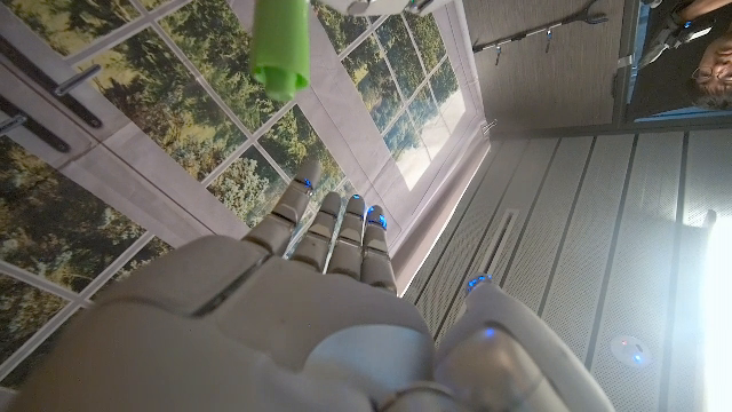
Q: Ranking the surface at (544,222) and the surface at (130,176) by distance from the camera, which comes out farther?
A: surface at (544,222)
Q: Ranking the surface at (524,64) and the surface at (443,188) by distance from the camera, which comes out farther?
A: surface at (524,64)
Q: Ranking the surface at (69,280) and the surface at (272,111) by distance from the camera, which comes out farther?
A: surface at (272,111)
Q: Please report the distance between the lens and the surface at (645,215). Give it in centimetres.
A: 122.4
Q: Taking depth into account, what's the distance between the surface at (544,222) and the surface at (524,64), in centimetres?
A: 88.0
